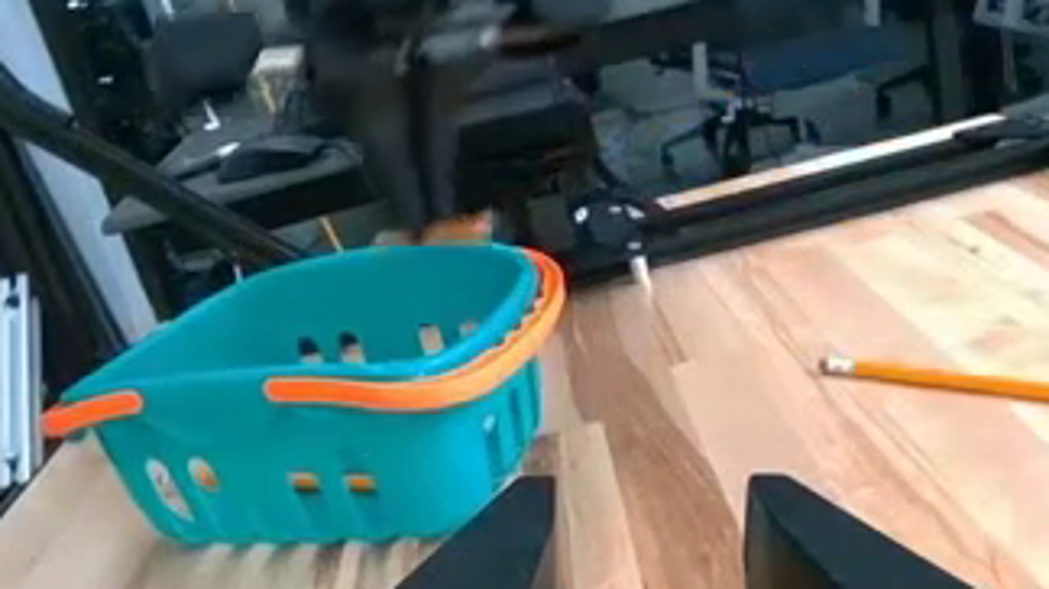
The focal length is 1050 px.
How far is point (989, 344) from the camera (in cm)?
54.1
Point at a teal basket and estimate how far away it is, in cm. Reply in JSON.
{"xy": [309, 415], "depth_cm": 46.3}
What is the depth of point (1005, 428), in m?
0.47
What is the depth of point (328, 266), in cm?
64.1
